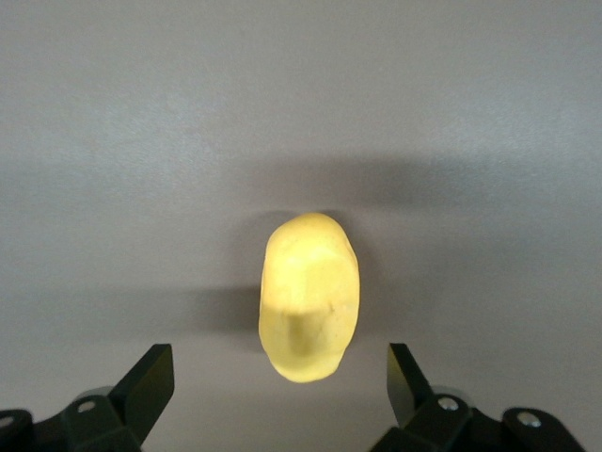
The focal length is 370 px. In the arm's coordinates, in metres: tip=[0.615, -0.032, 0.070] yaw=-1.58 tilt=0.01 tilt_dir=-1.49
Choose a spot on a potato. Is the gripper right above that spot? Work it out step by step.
Potato: at (310, 278)
Where the gripper would land: (282, 358)
Offset right in the picture ≈ 0.014 m
Offset up in the picture ≈ 0.040 m
Picture right, in the arm's axes = (cos(yaw), sin(yaw)) = (cos(-1.58), sin(-1.58)) = (-0.009, -1.000)
Picture up, in the arm's axes = (-sin(yaw), cos(yaw)) = (1.000, -0.009)
Move = offset right · picture right + offset up · picture up = 0.014 · (-0.009, -1.000) + 0.040 · (1.000, -0.009) = (0.040, -0.014) m
Target = tip + move = (0.615, -0.032) + (0.040, -0.014) = (0.655, -0.046) m
Length of the move = √(0.040² + (-0.014)²) = 0.042 m
Lined up (within 0.02 m)? 0.042 ≥ 0.02, so no
